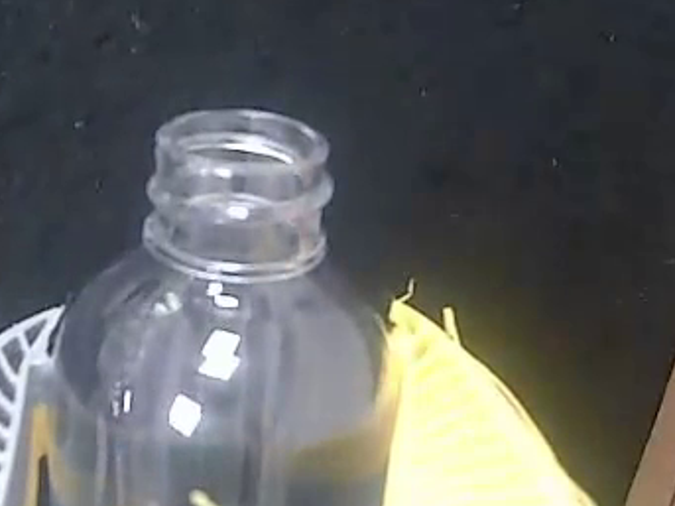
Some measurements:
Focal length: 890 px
Q1. What is the distance between the camera and the spot at pixel column 424, row 436?
A. 22 centimetres
B. 11 centimetres
A1. B

Q2. Report the depth value at the spot at pixel column 506, row 292.
A. 21 centimetres
B. 45 centimetres
A2. A

Q3. Okay, the spot at pixel column 613, row 95 versus the spot at pixel column 16, row 292: which one's closer to the camera?
A. the spot at pixel column 16, row 292
B. the spot at pixel column 613, row 95
A3. A

Q4. Depth estimate for the spot at pixel column 485, row 256, please.
A. 11 centimetres
B. 6 centimetres
C. 3 centimetres
D. 21 centimetres
A4. D

